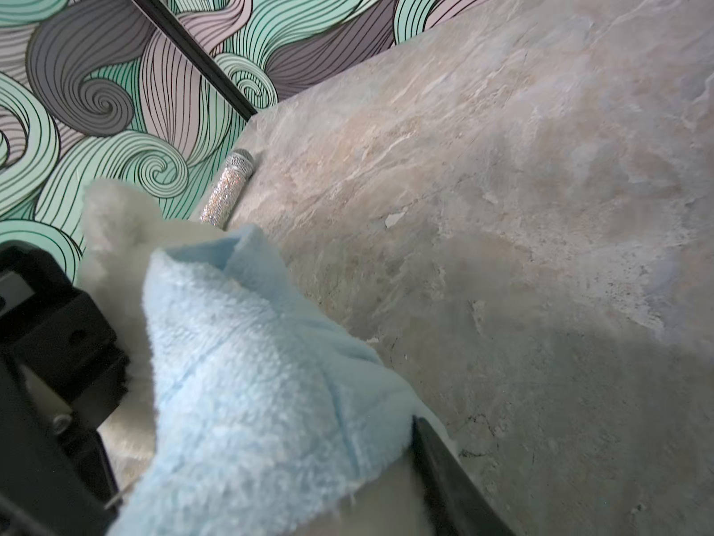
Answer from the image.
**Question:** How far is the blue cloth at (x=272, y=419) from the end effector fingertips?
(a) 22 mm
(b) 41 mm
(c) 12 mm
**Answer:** b

